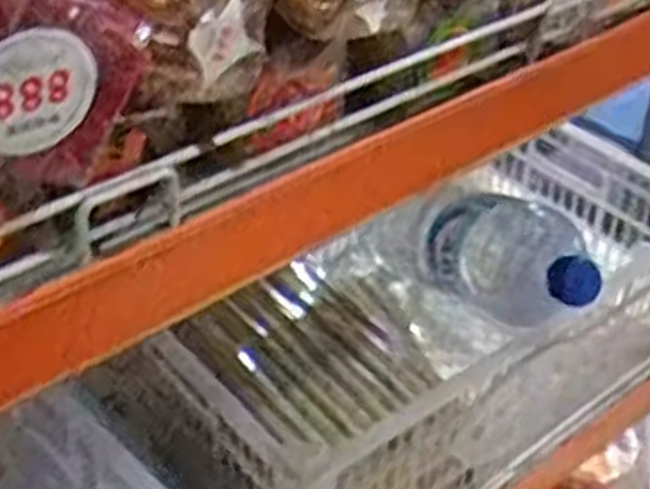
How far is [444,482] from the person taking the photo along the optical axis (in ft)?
2.250

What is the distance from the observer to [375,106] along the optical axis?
43.9 centimetres

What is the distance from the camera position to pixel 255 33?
359 mm

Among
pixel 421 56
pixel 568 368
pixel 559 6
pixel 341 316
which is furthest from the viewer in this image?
pixel 568 368

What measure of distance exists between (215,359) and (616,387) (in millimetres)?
304

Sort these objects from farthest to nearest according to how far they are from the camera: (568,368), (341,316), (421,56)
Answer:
(568,368)
(341,316)
(421,56)

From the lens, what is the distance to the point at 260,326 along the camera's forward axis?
0.699 m

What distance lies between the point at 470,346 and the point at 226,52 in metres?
0.542

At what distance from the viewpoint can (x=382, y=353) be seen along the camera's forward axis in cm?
68.5

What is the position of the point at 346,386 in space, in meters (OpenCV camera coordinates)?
(0.014, 0.090, 0.664)

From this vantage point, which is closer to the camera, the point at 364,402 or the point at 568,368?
the point at 364,402

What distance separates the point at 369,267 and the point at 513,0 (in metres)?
0.448

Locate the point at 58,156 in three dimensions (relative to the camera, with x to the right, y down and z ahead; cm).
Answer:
(-8.4, -2.8, 32.5)

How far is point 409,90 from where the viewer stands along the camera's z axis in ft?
1.454

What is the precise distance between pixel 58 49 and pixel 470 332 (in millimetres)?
589

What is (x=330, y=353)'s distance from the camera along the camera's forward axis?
26.90 inches

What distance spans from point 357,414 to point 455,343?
232mm

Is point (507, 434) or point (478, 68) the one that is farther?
point (507, 434)

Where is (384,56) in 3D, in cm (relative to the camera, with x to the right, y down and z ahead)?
(2.5, -8.1, 43.7)

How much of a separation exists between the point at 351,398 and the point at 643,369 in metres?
0.255

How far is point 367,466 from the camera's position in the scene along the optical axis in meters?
0.618

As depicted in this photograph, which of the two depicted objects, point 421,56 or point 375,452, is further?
point 375,452

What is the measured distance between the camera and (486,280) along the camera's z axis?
2.234ft
